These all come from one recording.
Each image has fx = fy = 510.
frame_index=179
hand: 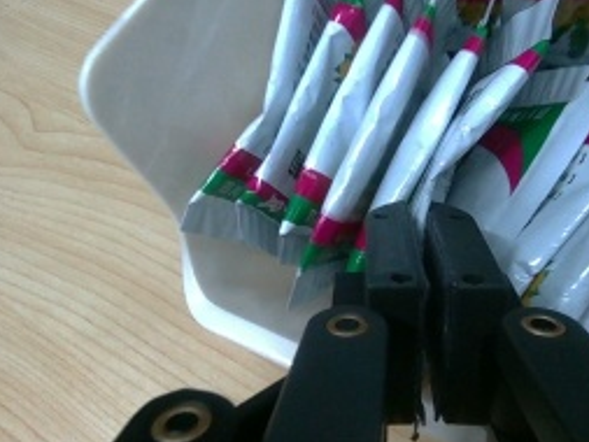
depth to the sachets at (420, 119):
4.6 inches
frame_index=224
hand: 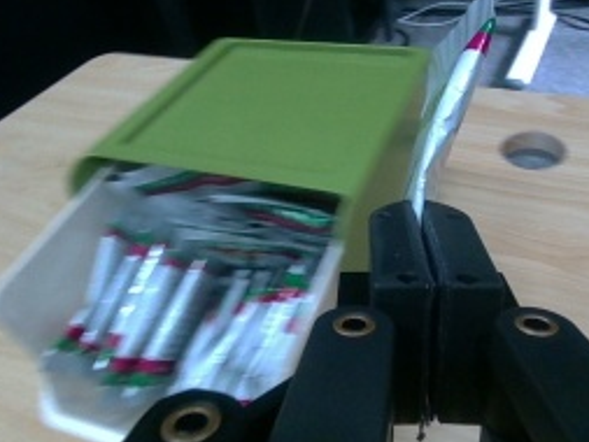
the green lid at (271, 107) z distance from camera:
10.2 inches
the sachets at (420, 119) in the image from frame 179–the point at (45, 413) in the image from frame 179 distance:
6.6 inches
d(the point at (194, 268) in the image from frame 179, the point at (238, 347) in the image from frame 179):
2.4 inches
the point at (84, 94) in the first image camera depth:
4.0 inches
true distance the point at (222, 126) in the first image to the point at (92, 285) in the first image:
4.7 inches
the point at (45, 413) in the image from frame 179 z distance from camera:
7.6 inches
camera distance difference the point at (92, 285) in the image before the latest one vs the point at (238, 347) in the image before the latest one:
1.4 inches
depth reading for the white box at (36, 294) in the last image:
9.5 inches
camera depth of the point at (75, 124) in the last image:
22.1 inches
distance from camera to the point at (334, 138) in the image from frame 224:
8.9 inches
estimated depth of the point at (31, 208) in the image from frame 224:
18.4 inches
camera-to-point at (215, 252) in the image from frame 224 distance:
9.5 inches
